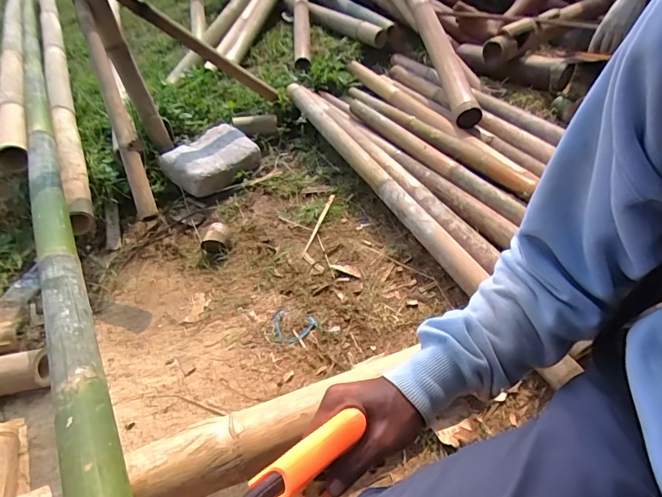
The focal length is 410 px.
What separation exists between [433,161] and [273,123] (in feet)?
1.80

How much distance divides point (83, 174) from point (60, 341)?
0.66m

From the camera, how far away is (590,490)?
25.8cm

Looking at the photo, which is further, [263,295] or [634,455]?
[263,295]

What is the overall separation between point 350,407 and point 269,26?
1836 millimetres

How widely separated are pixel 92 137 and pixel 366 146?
83.3 cm

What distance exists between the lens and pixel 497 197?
95.2 centimetres

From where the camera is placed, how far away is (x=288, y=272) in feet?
3.13

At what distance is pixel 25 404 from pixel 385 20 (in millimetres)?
1754

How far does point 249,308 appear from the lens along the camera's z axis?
88.3 centimetres

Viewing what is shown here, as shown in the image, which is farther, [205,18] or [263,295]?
[205,18]

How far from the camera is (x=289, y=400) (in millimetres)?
599

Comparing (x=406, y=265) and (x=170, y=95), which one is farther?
(x=170, y=95)

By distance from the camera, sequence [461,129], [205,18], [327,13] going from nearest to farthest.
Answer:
[461,129] < [327,13] < [205,18]

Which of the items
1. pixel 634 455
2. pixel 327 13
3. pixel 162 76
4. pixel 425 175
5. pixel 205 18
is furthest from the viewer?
pixel 205 18

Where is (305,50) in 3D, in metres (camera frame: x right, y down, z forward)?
(-0.098, -0.760, 1.565)

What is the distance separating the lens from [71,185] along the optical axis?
40.44 inches

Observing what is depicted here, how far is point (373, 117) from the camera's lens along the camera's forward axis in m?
1.24

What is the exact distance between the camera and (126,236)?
1.08 metres

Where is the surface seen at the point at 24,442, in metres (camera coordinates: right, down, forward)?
(-0.533, 0.337, 0.707)

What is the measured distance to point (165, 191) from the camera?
3.713 ft

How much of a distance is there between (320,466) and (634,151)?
32.2 centimetres

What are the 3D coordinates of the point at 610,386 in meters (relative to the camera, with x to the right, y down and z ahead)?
(0.229, 0.113, 0.334)
